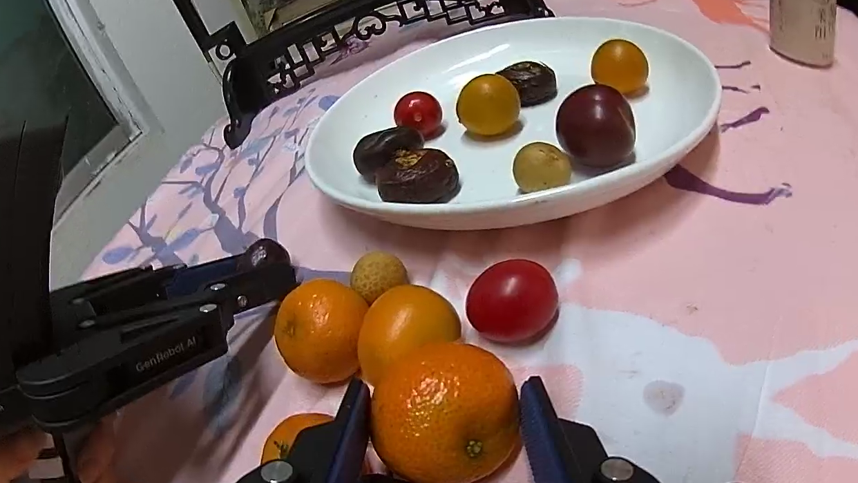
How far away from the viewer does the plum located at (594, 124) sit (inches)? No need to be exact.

7 in

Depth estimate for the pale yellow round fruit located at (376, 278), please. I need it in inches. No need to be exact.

7 in

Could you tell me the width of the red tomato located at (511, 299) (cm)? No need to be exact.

3 cm

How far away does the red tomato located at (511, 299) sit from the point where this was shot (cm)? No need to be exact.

14 cm

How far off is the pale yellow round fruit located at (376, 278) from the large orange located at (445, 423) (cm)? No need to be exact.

8 cm

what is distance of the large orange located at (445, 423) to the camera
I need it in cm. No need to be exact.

11 cm

